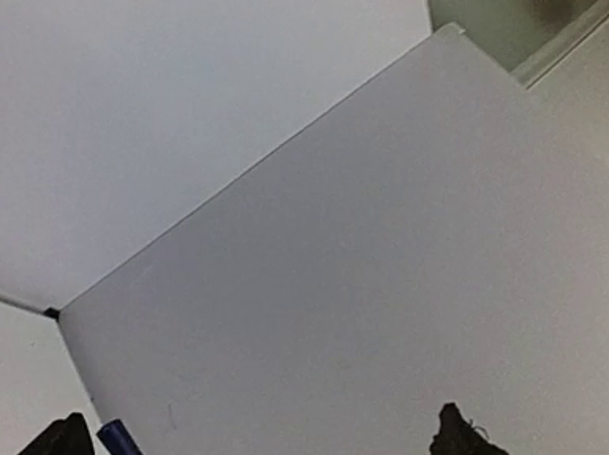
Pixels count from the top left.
Can you tell if the spot at pixel (551, 353) is closer to the camera than the spot at pixel (272, 327)? (Y/N) Answer: Y.
Give me the depth of the spot at pixel (125, 203). Measure in inches. Round it. Answer: 34 inches.
What distance is the spot at pixel (465, 330) from the camera at, in inches? Round it. Answer: 32 inches.
What's the z-distance of the spot at pixel (549, 138) from the camera, in inches? Round it. Answer: 34 inches.
How far into the scene is the spot at pixel (567, 138), counting from the camera, in inches? Round it. Answer: 33 inches.
